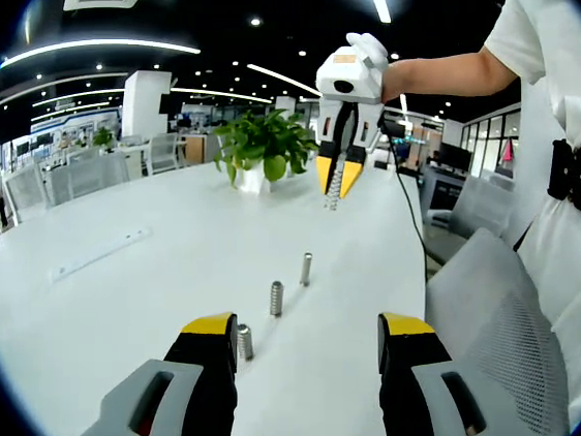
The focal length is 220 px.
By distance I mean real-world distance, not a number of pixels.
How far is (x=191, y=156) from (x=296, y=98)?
10.402ft

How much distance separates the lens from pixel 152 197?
653 millimetres

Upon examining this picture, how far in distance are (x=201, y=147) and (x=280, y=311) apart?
457.0 centimetres

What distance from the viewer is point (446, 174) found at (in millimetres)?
2301

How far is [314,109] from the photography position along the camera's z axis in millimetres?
5246

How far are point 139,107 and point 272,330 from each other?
598.9cm

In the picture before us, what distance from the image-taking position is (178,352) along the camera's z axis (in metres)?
0.068

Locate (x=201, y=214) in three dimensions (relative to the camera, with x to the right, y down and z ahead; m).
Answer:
(-0.243, -0.011, 0.562)

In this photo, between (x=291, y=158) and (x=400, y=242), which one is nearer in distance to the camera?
(x=400, y=242)

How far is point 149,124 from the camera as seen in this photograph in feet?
14.261

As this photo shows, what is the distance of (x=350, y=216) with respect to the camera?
25.09 inches

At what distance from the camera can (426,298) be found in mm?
330

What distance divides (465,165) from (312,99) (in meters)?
4.261

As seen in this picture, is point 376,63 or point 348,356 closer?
point 376,63

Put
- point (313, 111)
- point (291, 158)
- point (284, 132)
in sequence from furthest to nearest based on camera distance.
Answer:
point (313, 111), point (291, 158), point (284, 132)

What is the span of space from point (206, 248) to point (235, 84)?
6.534 m

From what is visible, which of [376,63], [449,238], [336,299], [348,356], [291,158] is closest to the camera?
[376,63]

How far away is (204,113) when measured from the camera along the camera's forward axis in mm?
5685

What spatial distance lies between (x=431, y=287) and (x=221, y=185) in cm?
77.0

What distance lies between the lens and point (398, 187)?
3.622ft

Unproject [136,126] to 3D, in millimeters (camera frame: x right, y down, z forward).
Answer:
(-3815, -2252, 4073)

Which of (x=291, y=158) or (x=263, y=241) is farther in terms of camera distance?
(x=291, y=158)

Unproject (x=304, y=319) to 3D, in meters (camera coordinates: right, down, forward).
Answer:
(0.018, 0.140, 0.277)
